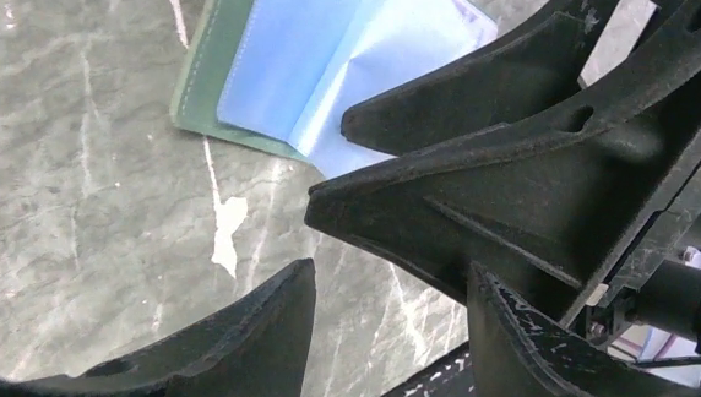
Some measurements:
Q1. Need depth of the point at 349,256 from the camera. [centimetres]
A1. 26.1 centimetres

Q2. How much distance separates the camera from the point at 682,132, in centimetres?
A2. 11.1 centimetres

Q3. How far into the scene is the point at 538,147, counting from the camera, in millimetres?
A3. 124 millimetres

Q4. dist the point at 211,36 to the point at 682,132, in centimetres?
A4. 16.0 centimetres

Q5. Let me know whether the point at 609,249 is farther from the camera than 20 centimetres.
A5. no

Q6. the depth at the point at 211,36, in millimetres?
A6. 201 millimetres

